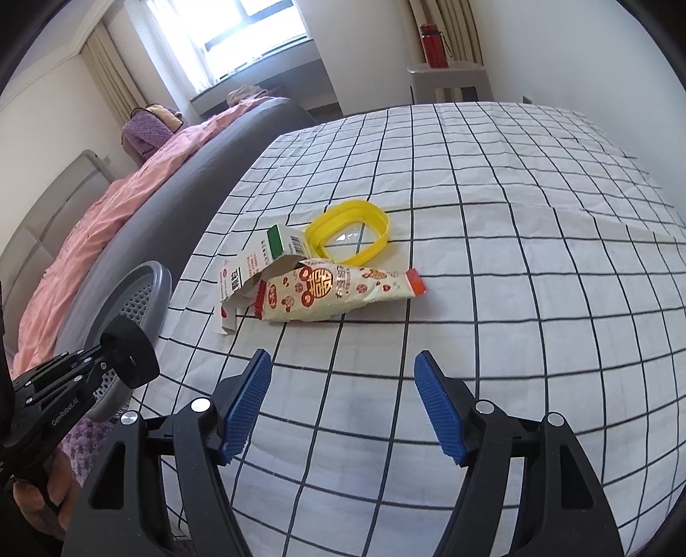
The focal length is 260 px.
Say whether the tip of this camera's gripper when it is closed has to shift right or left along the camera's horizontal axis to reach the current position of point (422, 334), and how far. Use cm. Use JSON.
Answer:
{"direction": "right", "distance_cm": 5.0}

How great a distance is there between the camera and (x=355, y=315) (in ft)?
0.622

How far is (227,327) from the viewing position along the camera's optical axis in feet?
0.693

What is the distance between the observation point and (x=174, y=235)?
520mm

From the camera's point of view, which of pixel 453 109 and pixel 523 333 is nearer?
pixel 523 333

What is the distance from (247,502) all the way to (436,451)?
12.5 cm

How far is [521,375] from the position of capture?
0.124 metres

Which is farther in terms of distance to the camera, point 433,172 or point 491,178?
point 433,172

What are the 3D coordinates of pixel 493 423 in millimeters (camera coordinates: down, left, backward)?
(40, -44, -60)

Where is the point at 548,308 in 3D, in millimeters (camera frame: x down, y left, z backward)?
(14, -141, -140)

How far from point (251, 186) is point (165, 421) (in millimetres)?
381

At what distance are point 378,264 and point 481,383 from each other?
12.1 cm

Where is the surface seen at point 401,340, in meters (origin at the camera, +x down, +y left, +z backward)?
(0.035, -0.038, -0.166)

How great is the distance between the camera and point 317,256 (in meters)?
0.227

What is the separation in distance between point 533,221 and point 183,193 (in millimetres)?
698

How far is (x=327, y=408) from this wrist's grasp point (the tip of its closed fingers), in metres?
0.048

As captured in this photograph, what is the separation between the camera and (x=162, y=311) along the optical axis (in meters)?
0.255

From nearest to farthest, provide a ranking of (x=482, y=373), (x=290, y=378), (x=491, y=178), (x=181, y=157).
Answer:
(x=482, y=373), (x=290, y=378), (x=491, y=178), (x=181, y=157)

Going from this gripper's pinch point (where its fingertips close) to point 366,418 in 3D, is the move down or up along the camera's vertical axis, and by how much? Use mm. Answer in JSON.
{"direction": "down", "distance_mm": 42}

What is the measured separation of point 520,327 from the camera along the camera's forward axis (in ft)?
0.464

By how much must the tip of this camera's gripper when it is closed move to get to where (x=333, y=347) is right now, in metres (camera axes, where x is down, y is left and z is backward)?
(0.005, 0.008, -0.050)

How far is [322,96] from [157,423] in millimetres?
2538

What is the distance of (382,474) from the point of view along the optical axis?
0.118 meters

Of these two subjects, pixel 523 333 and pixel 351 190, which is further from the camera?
pixel 351 190

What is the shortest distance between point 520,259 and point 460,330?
80mm

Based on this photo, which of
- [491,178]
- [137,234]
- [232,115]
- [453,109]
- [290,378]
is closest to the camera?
[290,378]

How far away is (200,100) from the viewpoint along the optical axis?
5.916 ft
